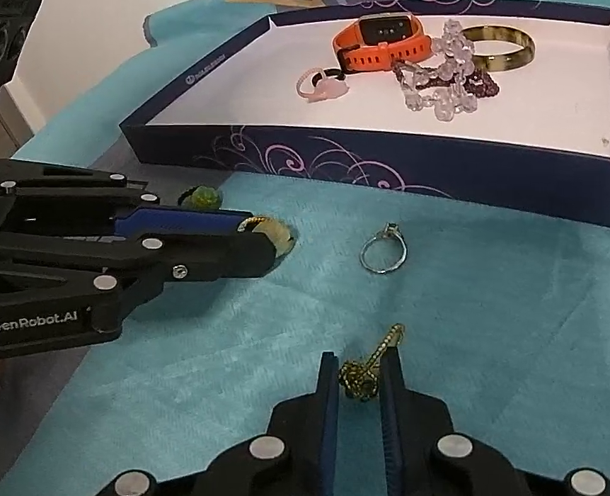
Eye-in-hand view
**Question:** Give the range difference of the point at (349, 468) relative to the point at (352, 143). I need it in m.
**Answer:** -0.064 m

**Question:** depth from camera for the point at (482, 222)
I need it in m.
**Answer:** 0.157 m

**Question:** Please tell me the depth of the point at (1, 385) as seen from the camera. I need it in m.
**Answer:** 0.184 m

